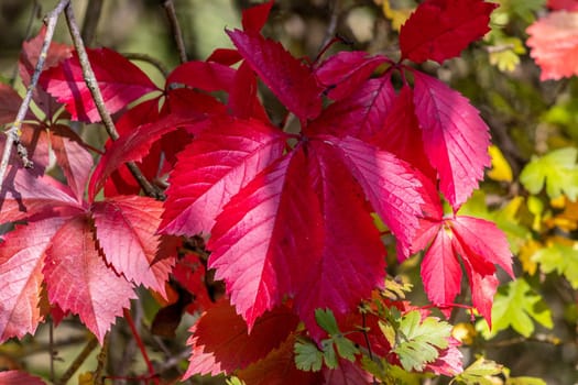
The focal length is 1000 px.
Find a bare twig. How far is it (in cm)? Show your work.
Location: (100, 100)
Endpoints: (65, 10), (149, 195)
Span in pixels = sqrt((149 - 65)**2 + (195 - 10)**2) = 203 px
Real span ~ 11.3 cm
Distance from the camera = focal length * real span / span in pixels = 1000 * 11.3 / 203 = 55.7 cm
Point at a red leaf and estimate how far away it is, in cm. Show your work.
Location: (340, 249)
Endpoints: (320, 334), (331, 150)
Span in pixels = sqrt((331 - 320)**2 + (334 - 150)**2) = 184 px
Real span ~ 9.5 cm
Distance from the camera = focal length * real span / span in pixels = 1000 * 9.5 / 184 = 51.6 cm
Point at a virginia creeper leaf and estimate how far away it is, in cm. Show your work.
Location: (266, 237)
Endpoints: (240, 314), (300, 149)
Span in pixels = sqrt((300 - 240)**2 + (314 - 149)**2) = 176 px
Real span ~ 8.9 cm
Distance from the camera = focal length * real span / span in pixels = 1000 * 8.9 / 176 = 50.6 cm
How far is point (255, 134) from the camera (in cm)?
52.4
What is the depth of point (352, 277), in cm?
50.9
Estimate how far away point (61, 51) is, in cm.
64.1
